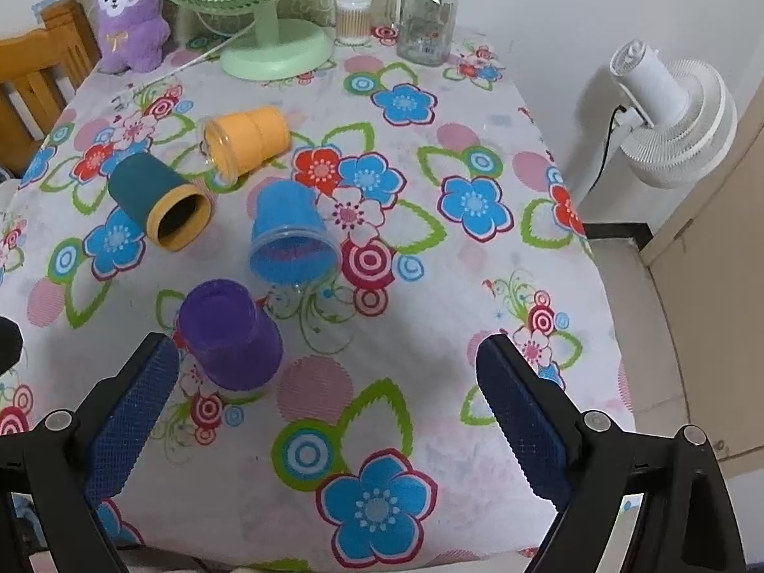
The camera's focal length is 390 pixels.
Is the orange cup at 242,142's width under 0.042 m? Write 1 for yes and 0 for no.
0
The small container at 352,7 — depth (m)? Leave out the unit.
0.524
